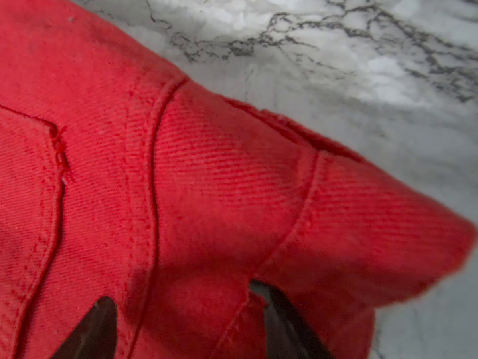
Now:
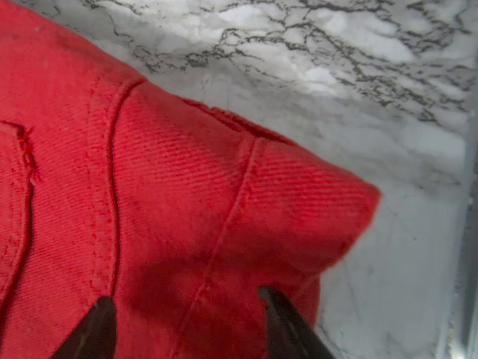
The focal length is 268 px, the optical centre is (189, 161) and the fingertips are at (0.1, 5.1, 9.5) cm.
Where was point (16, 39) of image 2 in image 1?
[48, 30]
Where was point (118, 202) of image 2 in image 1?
[158, 209]
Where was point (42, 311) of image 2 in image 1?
[69, 313]
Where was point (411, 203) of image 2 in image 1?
out of view
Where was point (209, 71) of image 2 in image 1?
[254, 61]
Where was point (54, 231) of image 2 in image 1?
[86, 232]
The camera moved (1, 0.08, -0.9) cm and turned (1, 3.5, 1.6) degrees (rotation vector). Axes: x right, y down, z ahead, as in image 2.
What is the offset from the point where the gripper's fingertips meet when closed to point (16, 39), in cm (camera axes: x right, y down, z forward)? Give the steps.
In image 1: (48, 30)
Lens distortion: small
Corrected for the turn = (48, 30) rotated by (-1, -3.5, -1.6) degrees = (24, 36)
Shift in x = 24 - 16 = 8 px, too small to triangulate
Depth by eye ≈ 10.3 cm
Right of the camera ≈ -6.6 cm
Down from the camera ≈ -4.3 cm
From the fingertips = (right, down, depth) - fingertips = (-6.6, -4.3, 10.3) - (0.1, 5.1, 9.5) = (-6.7, -9.4, 0.8) cm
If I closed now, would that point be between the fingertips? no
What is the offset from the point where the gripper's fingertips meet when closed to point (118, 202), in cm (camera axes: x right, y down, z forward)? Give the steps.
In image 1: (158, 209)
Lens distortion: small
Corrected for the turn = (158, 209) rotated by (-1, -3.5, -1.6) degrees = (143, 215)
Shift in x = 143 - 118 = 25 px
Pixels from centre = 143 - 189 = -46 px
Depth = (focal length · move right - pixels from centre · move ahead) / shift = (268 · 1 - (-46) · (-0.9)) / 25 = (268 - 41.4) / 25 = 226.6 / 25 = 9.1 cm
Right of the camera = (x - centre x) · depth / focal length = (118 - 189) · 9.1 / 268 = -2.4 cm
Down from the camera = (y - centre y) · depth / focal length = (202 - 161) · 9.1 / 268 = 1.4 cm
From the fingertips = (right, down, depth) - fingertips = (-2.4, 1.4, 9.1) - (0.1, 5.1, 9.5) = (-2.5, -3.7, -0.4) cm
If I closed now, would that point be between the fingertips? no
